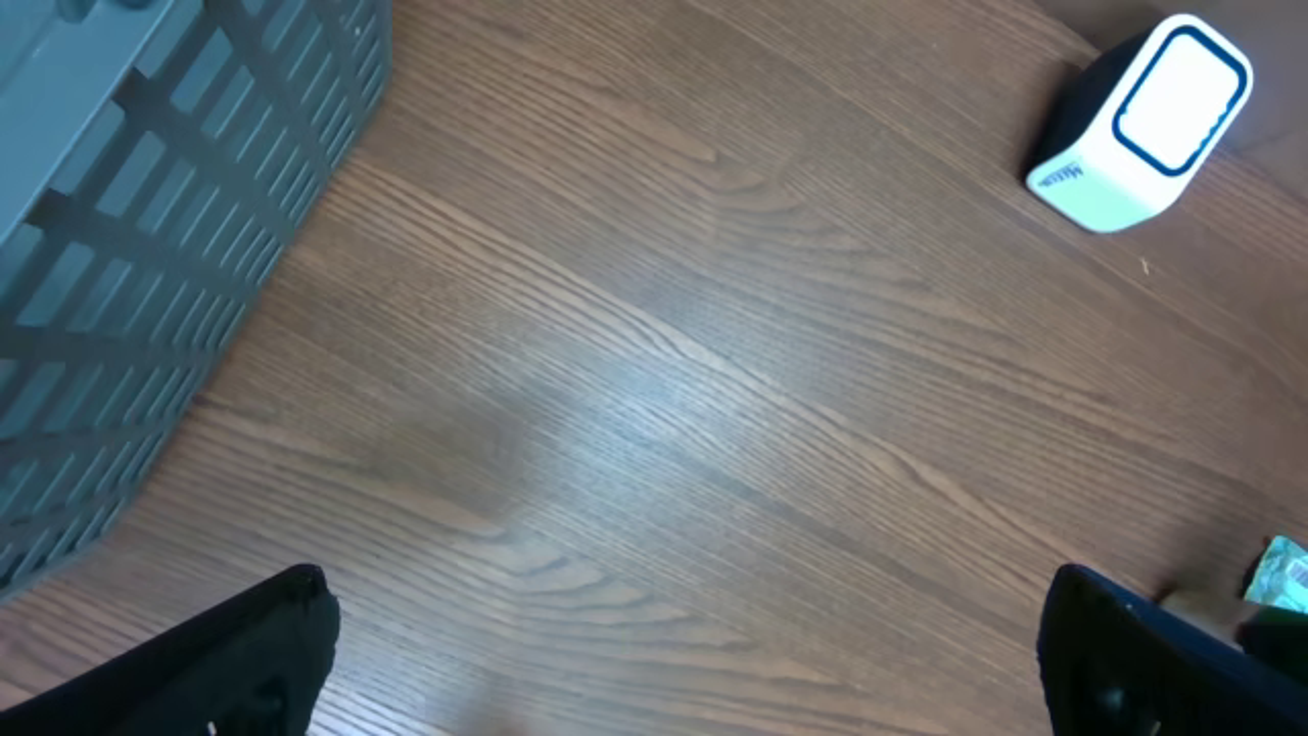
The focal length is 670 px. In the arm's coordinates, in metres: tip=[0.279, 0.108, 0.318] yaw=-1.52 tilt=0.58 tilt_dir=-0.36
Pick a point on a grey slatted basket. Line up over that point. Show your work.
Grey slatted basket: at (178, 131)
Going straight down, the gripper lands at: (520, 459)
Gap right in the image ≈ -0.114 m
Gap up in the image ≈ 0.110 m
Image right, in the arm's axes = (cos(yaw), sin(yaw)) = (cos(-1.52), sin(-1.52)) = (0.051, -0.999)
Image up, in the arm's axes = (-sin(yaw), cos(yaw)) = (0.999, 0.051)
Move = gap right · image right + gap up · image up = -0.114 · (0.051, -0.999) + 0.110 · (0.999, 0.051) = (0.104, 0.119) m
Goal = tip + move = (0.279, 0.108) + (0.104, 0.119) = (0.383, 0.227) m
Distance to move = √(0.104² + 0.119²) = 0.158 m
Lined up before moving (within 0.02 m)? 0.158 ≥ 0.02, so no
